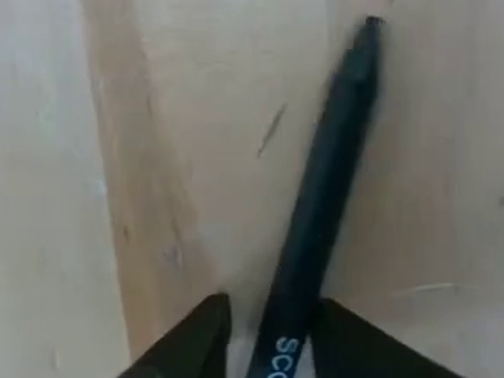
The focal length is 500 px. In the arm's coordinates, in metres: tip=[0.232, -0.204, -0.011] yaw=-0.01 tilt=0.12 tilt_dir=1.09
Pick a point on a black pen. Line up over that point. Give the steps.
Black pen: pixel (309, 260)
Where the gripper would land: (268, 319)
Offset right in the picture ≈ 0.006 m
Offset up in the picture ≈ 0.016 m
Picture right, in the arm's axes = (cos(yaw), sin(yaw)) = (cos(-0.01), sin(-0.01)) = (1.000, -0.010)
Picture up, in the arm's axes = (-sin(yaw), cos(yaw)) = (0.010, 1.000)
Move = offset right × picture right + offset up × picture up = 0.006 × (1.000, -0.010) + 0.016 × (0.010, 1.000) = (0.006, 0.016) m
New position = tip + move = (0.232, -0.204) + (0.006, 0.016) = (0.238, -0.188) m
Distance to move = √(0.006² + 0.016²) = 0.017 m
Lined up to begin with (within 0.02 m)? 0.017 < 0.02, so yes
